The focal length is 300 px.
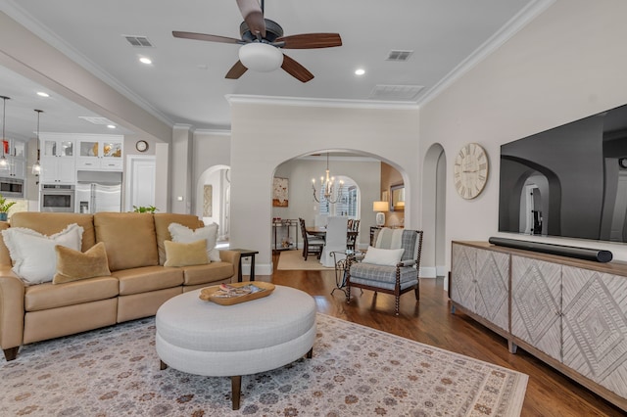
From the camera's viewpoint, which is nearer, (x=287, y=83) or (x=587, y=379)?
(x=587, y=379)

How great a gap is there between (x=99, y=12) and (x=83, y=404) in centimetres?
353

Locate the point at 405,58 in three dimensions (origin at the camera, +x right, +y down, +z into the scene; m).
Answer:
(1.19, -1.96, 3.92)

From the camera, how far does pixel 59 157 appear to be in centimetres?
725

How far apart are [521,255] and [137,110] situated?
6.21 meters

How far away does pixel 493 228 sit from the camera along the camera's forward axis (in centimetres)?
352

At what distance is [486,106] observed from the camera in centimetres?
365

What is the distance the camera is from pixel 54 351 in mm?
2477

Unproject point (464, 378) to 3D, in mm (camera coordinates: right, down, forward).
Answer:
(1071, 1202, 2131)

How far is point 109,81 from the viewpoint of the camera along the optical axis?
462cm

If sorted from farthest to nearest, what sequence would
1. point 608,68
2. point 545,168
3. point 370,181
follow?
point 370,181 > point 545,168 > point 608,68

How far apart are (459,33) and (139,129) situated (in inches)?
216

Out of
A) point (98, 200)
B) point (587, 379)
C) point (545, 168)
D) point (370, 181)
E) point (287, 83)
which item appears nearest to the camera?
point (587, 379)

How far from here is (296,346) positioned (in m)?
2.03

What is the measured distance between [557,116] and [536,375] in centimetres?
215

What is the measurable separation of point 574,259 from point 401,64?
3119 millimetres

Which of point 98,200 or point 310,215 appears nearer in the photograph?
point 98,200

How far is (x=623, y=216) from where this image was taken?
2.00m

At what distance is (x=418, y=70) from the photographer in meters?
4.28

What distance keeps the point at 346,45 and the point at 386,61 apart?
68cm

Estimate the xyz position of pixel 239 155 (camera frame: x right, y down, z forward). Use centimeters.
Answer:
(-133, -96, 540)

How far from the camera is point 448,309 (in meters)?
3.67

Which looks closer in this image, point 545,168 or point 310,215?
point 545,168
